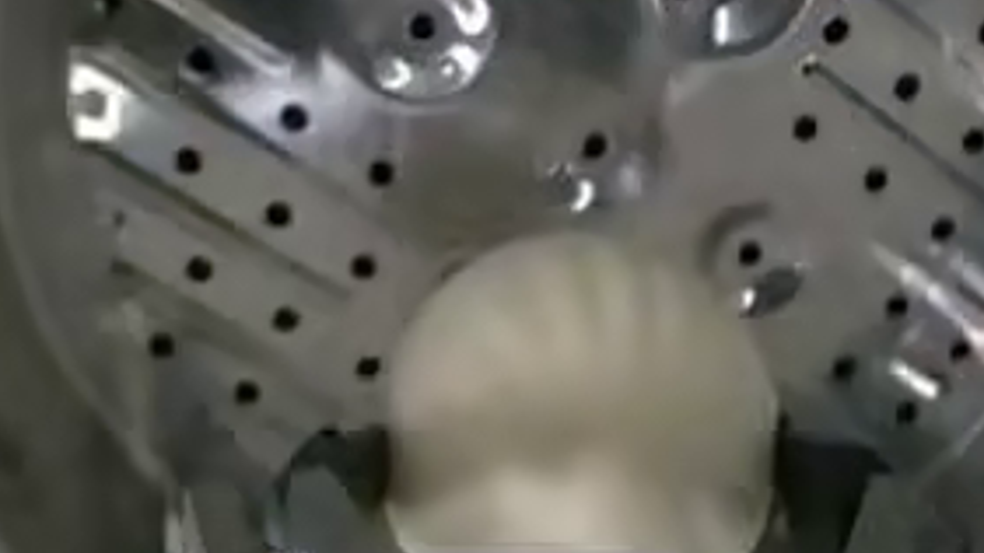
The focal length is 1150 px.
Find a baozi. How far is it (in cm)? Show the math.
Pixel: (576, 393)
Edge pixels: (389, 393), (774, 401)
Apparent size = √((774 − 389)² + (401 − 393)²) = 385 px
Actual size ≈ 7.8 cm
Depth = focal length × actual size / apparent size = 1150 × 7.8 / 385 = 23.3 cm
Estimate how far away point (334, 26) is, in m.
0.266
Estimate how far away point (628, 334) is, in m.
0.226
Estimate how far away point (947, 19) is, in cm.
27.9
